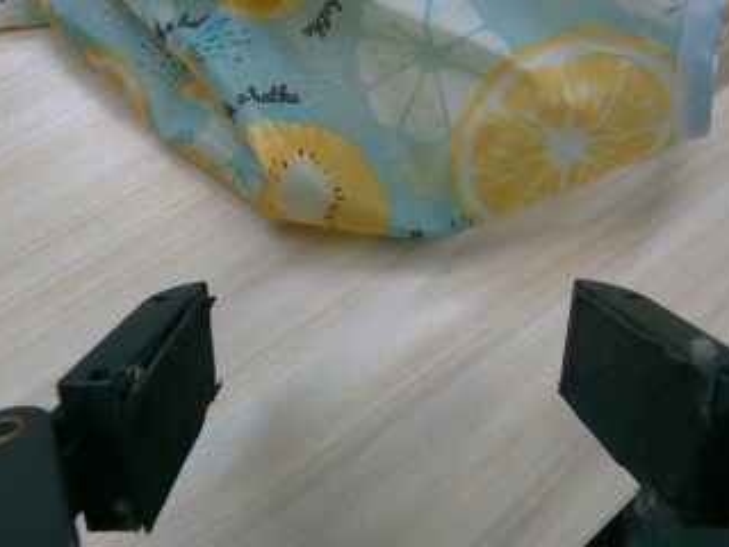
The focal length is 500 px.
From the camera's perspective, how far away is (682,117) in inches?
4.71

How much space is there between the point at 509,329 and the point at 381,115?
0.07 meters

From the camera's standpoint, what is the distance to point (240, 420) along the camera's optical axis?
127mm

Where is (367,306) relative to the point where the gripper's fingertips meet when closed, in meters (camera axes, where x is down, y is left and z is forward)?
(0.002, 0.006, 0.027)

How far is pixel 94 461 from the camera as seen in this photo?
0.07m

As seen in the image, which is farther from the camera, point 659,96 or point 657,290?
point 657,290

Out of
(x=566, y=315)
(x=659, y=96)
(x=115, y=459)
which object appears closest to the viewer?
(x=115, y=459)

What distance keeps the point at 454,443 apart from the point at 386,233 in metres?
0.06

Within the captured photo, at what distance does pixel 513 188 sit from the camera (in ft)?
0.44

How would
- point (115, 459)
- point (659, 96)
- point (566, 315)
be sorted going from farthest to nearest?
point (566, 315) → point (659, 96) → point (115, 459)

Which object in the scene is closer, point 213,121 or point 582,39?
point 582,39

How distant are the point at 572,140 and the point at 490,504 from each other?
9.2cm

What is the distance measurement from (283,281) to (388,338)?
0.114 feet

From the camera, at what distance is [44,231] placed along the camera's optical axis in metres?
0.15

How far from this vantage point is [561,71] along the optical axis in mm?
119

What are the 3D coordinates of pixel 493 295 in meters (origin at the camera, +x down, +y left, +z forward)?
(0.006, -0.036, 0.142)

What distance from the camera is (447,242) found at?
149 millimetres

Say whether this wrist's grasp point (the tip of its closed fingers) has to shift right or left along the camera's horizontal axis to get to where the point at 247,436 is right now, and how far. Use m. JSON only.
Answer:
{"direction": "left", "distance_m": 0.037}

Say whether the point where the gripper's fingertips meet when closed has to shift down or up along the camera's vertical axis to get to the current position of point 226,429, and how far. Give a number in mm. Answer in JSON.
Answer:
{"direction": "down", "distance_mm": 33}

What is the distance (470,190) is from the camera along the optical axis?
135mm

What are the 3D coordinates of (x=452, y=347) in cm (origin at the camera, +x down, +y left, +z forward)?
(2.0, -2.4, 13.5)

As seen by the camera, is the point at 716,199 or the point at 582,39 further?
the point at 716,199

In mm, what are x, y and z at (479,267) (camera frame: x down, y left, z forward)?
(-2, -33, 145)

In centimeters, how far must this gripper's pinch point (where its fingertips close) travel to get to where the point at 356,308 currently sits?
2.8

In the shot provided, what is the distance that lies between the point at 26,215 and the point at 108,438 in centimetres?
12.5

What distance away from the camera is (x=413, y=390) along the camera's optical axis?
13.0 centimetres
